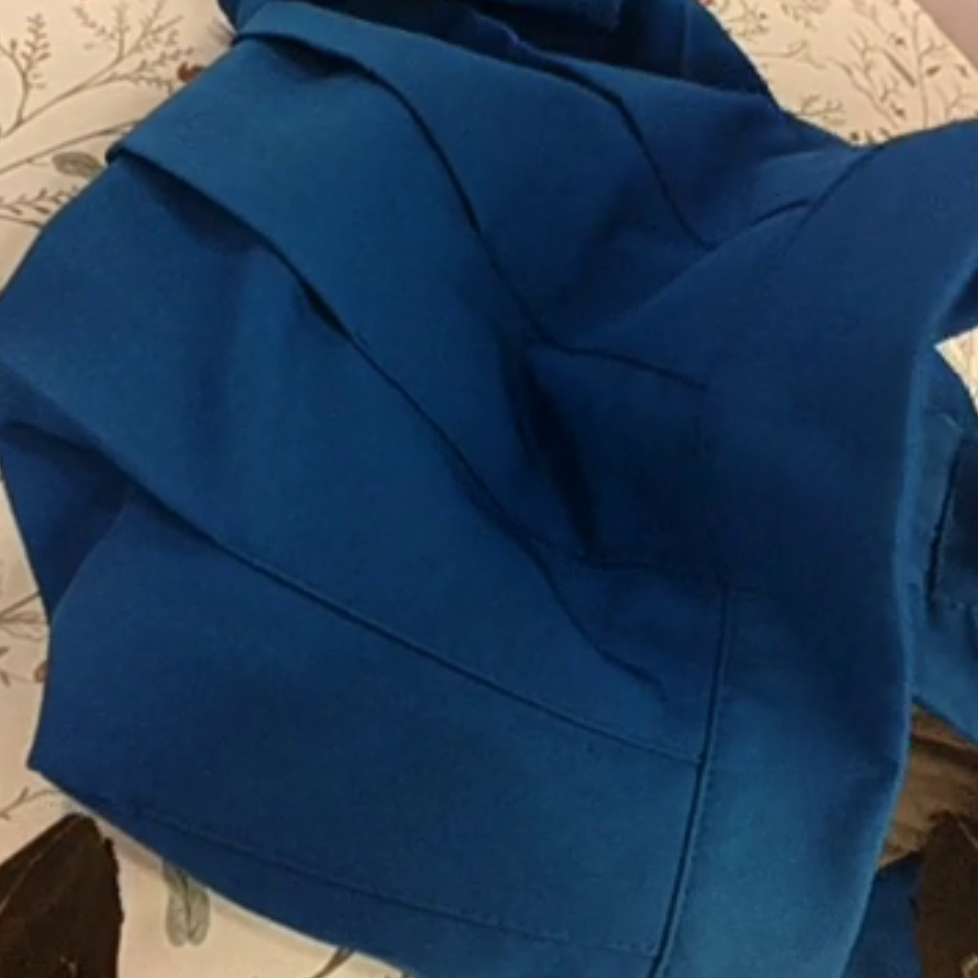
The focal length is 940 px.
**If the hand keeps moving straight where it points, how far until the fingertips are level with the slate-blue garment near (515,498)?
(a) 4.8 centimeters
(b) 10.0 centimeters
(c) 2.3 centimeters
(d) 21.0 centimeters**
(b) 10.0 centimeters

